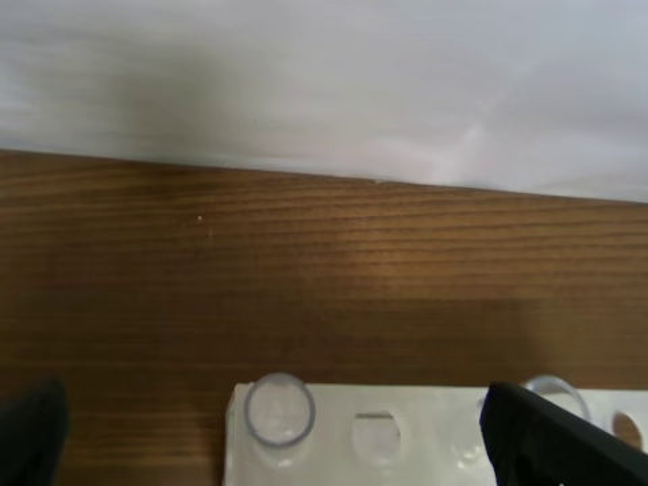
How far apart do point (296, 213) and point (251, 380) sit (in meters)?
0.104

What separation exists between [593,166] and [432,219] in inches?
4.26

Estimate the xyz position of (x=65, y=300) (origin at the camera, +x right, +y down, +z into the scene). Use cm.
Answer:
(-13.9, 3.1, 22.0)

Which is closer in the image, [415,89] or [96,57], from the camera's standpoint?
[96,57]

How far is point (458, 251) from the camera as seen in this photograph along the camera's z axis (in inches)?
11.39

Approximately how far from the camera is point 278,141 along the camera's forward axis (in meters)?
0.259

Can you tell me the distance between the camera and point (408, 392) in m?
0.148

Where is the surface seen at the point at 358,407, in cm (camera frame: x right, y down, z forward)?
(1.1, 5.3, 14.2)

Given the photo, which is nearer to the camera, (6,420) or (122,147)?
(6,420)

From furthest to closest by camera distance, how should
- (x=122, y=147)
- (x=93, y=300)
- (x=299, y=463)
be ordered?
(x=122, y=147), (x=93, y=300), (x=299, y=463)

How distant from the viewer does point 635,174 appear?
1.029ft

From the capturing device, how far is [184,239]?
25.0 cm

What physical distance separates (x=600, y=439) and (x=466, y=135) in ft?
0.704

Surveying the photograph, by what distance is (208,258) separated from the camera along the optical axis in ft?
0.816

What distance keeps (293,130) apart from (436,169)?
3.97 inches

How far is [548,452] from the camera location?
0.255ft

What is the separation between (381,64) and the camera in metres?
0.212
